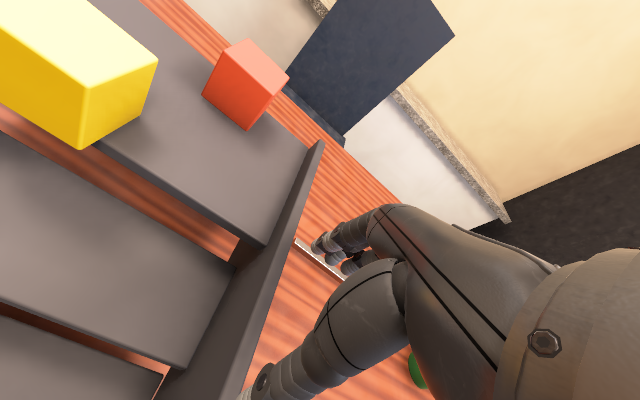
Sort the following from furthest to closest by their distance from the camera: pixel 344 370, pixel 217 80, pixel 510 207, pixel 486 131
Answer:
pixel 510 207, pixel 486 131, pixel 217 80, pixel 344 370

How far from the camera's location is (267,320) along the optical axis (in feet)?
1.10

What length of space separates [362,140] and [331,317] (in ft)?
5.99

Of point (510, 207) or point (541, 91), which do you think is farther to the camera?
point (510, 207)

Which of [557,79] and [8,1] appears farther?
[557,79]

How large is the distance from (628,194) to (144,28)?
2.63 meters

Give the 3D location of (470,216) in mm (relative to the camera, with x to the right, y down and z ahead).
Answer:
(1243, 136, 2089)

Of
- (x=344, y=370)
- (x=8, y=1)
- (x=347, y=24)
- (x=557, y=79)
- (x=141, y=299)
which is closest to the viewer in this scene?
(x=344, y=370)

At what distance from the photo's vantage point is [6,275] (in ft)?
0.45

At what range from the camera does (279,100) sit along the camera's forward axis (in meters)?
0.62

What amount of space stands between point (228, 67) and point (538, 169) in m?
2.62

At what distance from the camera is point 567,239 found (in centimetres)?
177.6

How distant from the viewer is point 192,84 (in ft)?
0.74

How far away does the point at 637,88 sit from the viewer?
158.8cm

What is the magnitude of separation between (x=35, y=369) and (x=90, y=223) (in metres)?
0.09

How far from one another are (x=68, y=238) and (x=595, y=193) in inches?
106.38

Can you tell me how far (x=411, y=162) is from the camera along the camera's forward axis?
1861 mm

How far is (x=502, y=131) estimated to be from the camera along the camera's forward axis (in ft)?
6.28

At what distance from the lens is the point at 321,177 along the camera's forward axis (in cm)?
58.2

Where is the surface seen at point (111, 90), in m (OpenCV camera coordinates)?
(-0.106, -0.056, 0.129)

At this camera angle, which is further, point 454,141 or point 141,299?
point 454,141

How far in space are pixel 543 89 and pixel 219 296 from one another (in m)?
2.31

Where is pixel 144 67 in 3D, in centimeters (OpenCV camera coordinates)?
(-9.8, -7.4, 14.1)
